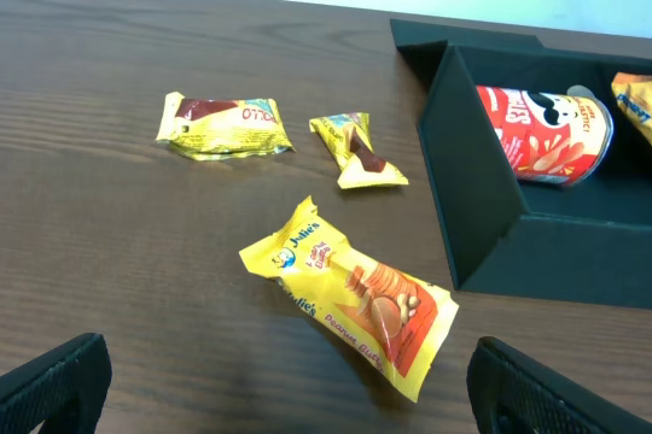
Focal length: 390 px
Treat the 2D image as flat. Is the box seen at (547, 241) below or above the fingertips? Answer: above
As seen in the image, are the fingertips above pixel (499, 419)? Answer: yes
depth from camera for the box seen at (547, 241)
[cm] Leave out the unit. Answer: 20.5
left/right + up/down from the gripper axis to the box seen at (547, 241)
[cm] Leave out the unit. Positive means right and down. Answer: (13.8, 3.0)
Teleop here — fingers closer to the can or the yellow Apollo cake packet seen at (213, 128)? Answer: yellow Apollo cake packet
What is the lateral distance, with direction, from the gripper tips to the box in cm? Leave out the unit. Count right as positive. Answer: 13.8
